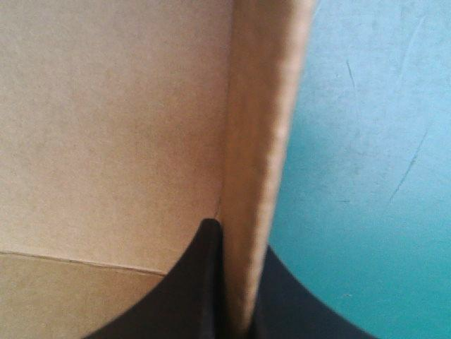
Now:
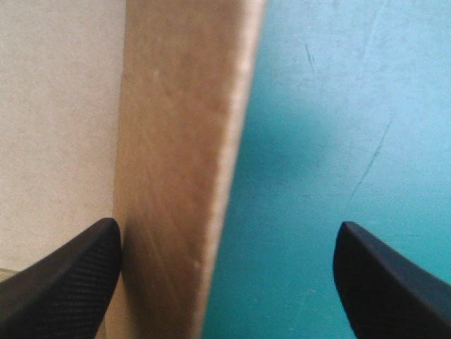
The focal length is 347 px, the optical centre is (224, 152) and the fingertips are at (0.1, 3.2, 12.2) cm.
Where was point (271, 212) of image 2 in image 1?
[311, 217]
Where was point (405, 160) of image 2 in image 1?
[439, 169]
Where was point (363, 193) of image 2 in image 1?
[400, 200]
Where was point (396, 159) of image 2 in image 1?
[431, 168]
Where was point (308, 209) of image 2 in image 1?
[346, 214]
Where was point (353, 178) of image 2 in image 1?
[390, 185]
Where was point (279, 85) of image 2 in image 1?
[321, 97]
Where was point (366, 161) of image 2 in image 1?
[402, 169]
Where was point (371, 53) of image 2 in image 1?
[407, 68]
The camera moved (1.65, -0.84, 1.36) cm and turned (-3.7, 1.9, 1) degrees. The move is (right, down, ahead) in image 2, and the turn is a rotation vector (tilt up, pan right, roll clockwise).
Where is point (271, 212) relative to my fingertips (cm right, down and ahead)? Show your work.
In image 1: (311, 217)
Lens distortion: small
With the camera's turn undone = (311, 217) rotated by (3.7, -1.9, -1) degrees = (299, 192)
Shift in x = 299 - 271 = 28 px
Pixels from centre = 299 - 224 = 75 px
Depth = (focal length * move right - pixels from centre * move ahead) / shift = (347 * 1.65 - 75 * 1.36) / 28 = (572.55 - 102) / 28 = 470.55 / 28 = 16.8 cm
Right of the camera = (x - centre x) * depth / focal length = (271 - 224) * 16.8 / 347 = 2.3 cm
Down from the camera = (y - centre y) * depth / focal length = (212 - 152) * 16.8 / 347 = 2.9 cm
Offset = (right, down, depth) - fingertips = (2.3, 2.9, 16.8) - (0.1, 3.2, 12.2) = (2.2, -0.3, 4.6) cm
Would the fingertips close on that exact spot? no
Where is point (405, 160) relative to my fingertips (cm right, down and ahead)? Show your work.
In image 1: (439, 169)
Lens distortion: small
With the camera's turn undone = (439, 169) rotated by (3.7, -1.9, -1) degrees = (423, 143)
Shift in x = 423 - 405 = 18 px
Pixels from centre = 423 - 224 = 199 px
Depth = (focal length * move right - pixels from centre * move ahead) / shift = (347 * 1.65 - 199 * 1.36) / 18 = (572.55 - 270.64) / 18 = 301.91 / 18 = 16.8 cm
Right of the camera = (x - centre x) * depth / focal length = (405 - 224) * 16.8 / 347 = 8.8 cm
Down from the camera = (y - centre y) * depth / focal length = (160 - 152) * 16.8 / 347 = 0.4 cm
Offset = (right, down, depth) - fingertips = (8.8, 0.4, 16.8) - (0.1, 3.2, 12.2) = (8.7, -2.8, 4.6) cm
Would the fingertips close on that exact spot? no
